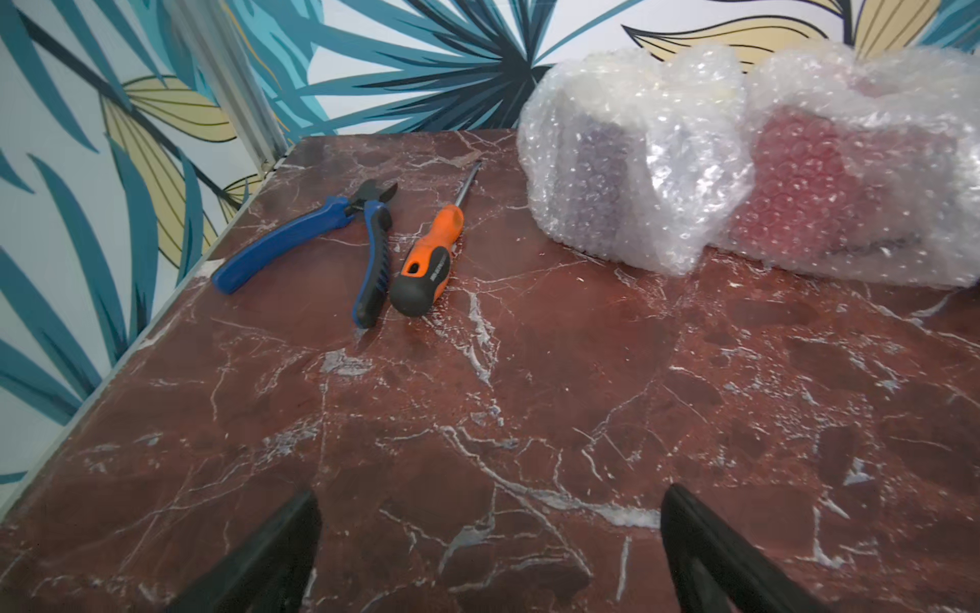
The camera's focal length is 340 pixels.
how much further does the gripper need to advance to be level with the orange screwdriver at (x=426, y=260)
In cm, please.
About 14.1 centimeters.

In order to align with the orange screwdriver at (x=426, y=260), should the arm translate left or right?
It's left for the orange screwdriver at (x=426, y=260).

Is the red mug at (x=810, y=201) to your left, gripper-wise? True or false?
false

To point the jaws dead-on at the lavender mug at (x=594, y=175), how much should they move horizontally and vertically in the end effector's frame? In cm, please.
Move 5.8 centimeters to the right and 6.2 centimeters up.

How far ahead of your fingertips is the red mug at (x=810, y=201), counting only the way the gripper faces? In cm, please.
Something like 13.5 centimeters.

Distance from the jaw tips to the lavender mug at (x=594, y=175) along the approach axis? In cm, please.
Looks like 13.6 centimeters.

